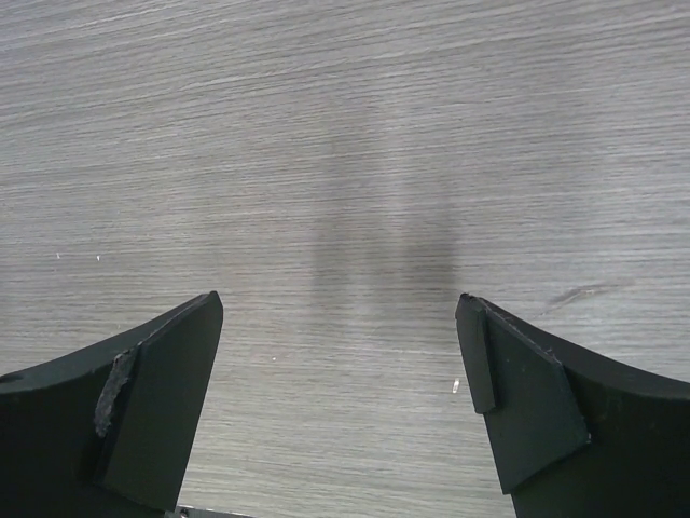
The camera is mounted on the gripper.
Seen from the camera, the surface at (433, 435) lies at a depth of 9.5 inches.
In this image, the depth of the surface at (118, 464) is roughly 3.3 inches.
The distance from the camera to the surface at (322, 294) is 10.0 inches.
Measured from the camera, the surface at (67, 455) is 2.7 inches away.
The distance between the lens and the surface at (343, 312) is 9.9 inches.
